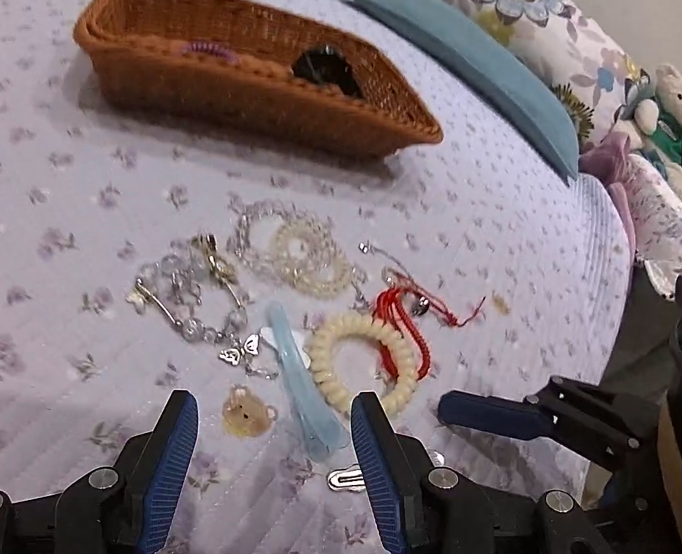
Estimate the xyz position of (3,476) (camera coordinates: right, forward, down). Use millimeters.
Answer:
(-109, 85, 66)

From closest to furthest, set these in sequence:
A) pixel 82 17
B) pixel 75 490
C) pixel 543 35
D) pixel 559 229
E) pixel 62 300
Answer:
1. pixel 75 490
2. pixel 62 300
3. pixel 82 17
4. pixel 559 229
5. pixel 543 35

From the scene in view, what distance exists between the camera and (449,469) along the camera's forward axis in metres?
0.08

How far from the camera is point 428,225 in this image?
1.069 feet

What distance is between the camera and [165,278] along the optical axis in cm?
17.1

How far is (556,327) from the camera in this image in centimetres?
35.0

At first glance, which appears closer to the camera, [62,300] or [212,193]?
[62,300]

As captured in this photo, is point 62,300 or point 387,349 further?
point 387,349

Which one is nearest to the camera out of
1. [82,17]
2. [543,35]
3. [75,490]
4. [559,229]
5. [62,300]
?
[75,490]

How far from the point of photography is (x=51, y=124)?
7.24 inches

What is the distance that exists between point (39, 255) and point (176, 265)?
0.216ft

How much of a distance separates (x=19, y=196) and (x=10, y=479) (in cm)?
13.4

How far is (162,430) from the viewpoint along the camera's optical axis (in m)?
0.09

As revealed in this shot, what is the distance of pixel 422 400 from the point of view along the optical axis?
8.07 inches

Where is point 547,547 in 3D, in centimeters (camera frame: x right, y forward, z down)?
(4.3, 5.7, 5.1)

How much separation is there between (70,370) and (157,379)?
35mm

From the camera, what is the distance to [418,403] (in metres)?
0.20

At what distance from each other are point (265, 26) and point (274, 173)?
0.20 metres

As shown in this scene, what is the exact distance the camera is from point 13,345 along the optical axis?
113 mm

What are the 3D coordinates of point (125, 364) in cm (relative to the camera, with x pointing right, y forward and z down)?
(-8.3, 13.7, 3.4)

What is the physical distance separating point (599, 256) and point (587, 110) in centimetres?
50.0

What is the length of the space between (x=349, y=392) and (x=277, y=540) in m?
0.08

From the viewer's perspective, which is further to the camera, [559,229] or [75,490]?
[559,229]
